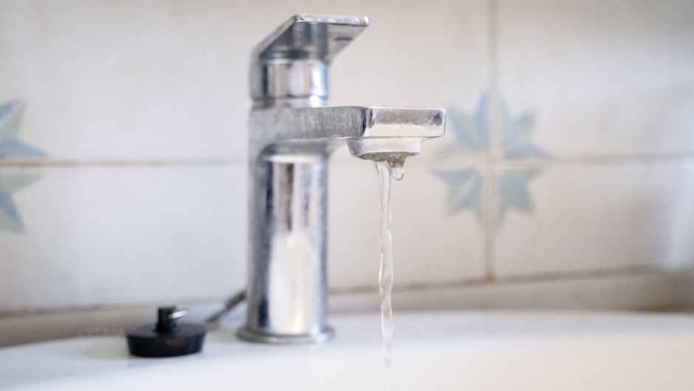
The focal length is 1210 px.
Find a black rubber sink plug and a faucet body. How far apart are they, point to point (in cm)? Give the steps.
Black rubber sink plug: pixel (166, 335), depth ≈ 62.1 cm
Faucet body: pixel (306, 171), depth ≈ 64.9 cm
Gap in the image plane ≈ 11.0 cm
Depth gap = 64.9 − 62.1 = 2.8 cm
Straight-line distance = √(gap in the image plane² + depth gap²) = √(11.0² + 2.8²) = 11.4 cm
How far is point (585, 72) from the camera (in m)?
0.824
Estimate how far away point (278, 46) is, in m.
0.626
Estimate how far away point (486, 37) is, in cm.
79.0
